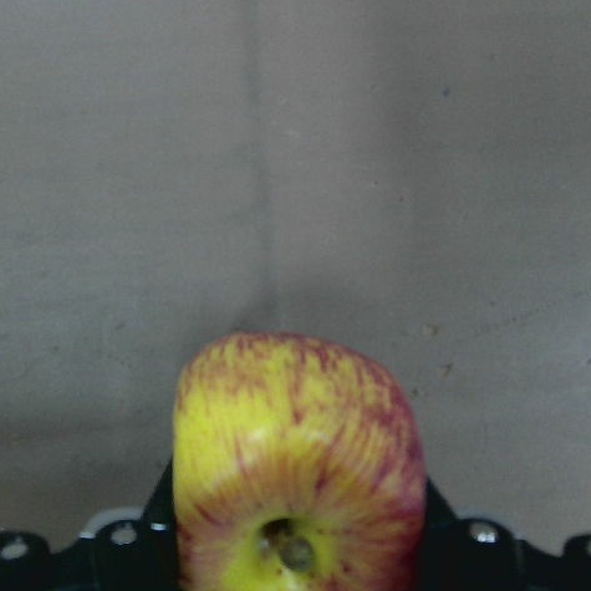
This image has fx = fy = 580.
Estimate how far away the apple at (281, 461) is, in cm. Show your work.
Actual size ≈ 5.5 cm
Edges: (173, 461), (423, 461)
Apparent size = 423 − 173 = 250 px
Depth = focal length × actual size / apparent size = 580 × 5.5 / 250 = 12.8 cm
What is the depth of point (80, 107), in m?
0.160
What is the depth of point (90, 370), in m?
0.163
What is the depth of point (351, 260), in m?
0.165
